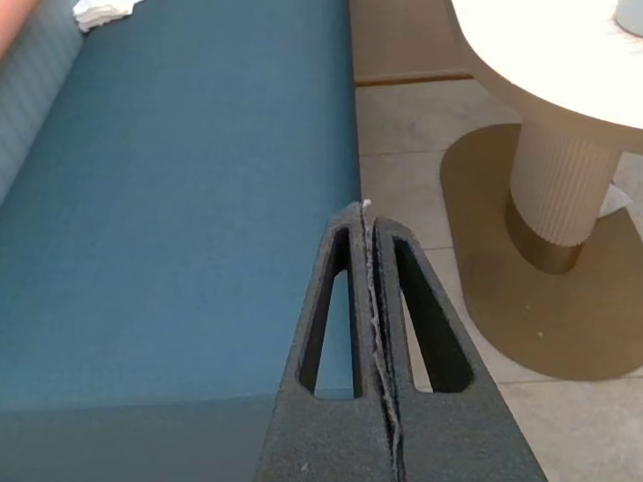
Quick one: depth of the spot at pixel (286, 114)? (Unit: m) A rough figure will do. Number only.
0.83
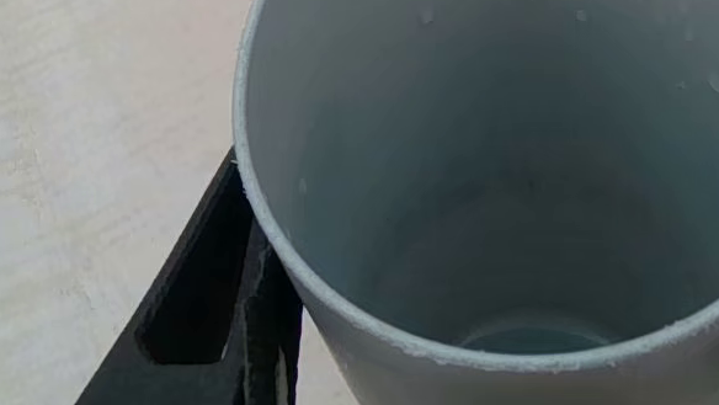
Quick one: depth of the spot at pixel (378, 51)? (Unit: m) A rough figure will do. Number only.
0.12
